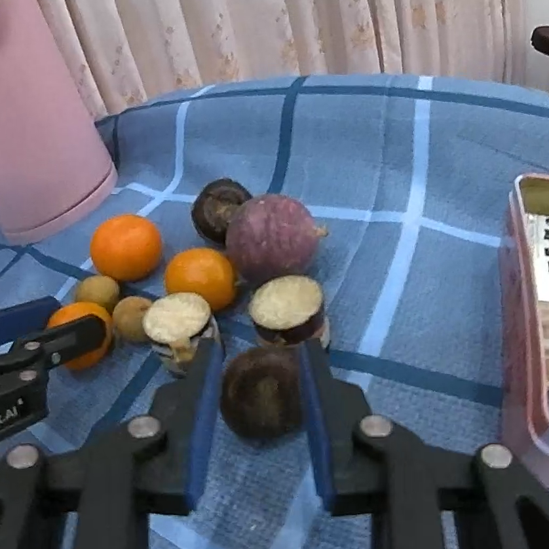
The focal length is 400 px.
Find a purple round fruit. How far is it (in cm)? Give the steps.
Position in the image: (273, 235)
Edge pixels: (239, 271), (305, 206)
Apparent size = √((305 − 239)² + (271 − 206)²) = 93 px
Physical size ≈ 4.8 cm
Depth = focal length × physical size / apparent size = 400 × 4.8 / 93 = 20.6 cm
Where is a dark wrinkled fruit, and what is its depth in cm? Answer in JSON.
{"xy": [259, 386], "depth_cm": 14.6}
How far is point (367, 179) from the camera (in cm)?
26.8
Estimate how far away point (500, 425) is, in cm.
13.1
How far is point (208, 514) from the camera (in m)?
0.13
